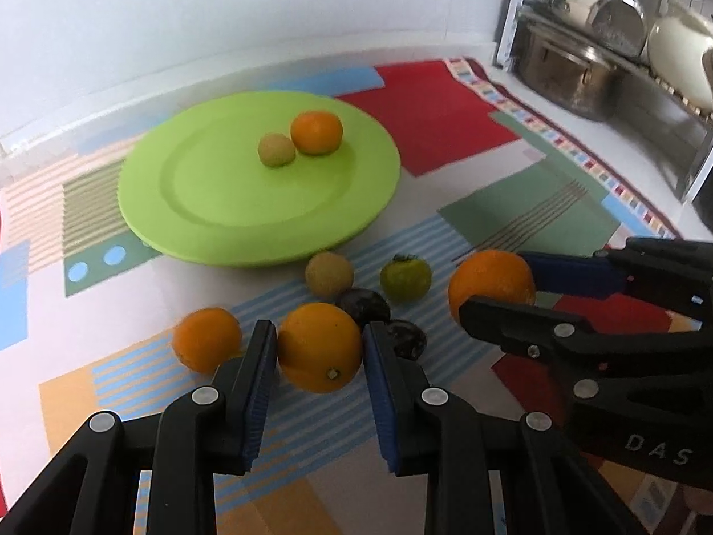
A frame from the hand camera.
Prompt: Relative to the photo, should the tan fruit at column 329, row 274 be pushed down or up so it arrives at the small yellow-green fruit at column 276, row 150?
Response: up

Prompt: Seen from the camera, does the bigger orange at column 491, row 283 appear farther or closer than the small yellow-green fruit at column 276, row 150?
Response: closer

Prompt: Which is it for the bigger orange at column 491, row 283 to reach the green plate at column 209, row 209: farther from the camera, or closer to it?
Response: farther

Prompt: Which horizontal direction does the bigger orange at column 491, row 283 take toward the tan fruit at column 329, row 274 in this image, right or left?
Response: left

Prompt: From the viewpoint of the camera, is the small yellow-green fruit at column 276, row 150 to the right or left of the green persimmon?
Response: left

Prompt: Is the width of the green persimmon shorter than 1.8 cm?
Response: no

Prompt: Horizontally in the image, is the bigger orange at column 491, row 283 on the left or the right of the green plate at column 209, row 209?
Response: right

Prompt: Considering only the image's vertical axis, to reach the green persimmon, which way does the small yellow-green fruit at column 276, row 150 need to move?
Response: down

